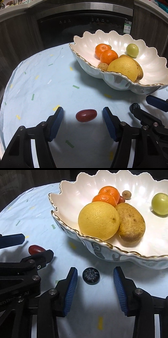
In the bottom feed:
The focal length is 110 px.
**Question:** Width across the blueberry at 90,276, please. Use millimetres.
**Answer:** 22 millimetres

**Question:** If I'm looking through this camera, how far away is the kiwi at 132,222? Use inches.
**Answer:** 6.0 inches

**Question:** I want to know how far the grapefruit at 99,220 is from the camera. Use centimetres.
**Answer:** 13.3 centimetres

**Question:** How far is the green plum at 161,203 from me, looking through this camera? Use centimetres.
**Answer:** 19.4 centimetres

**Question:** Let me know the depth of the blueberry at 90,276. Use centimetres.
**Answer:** 13.1 centimetres

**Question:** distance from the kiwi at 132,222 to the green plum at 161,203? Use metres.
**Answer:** 0.105 metres

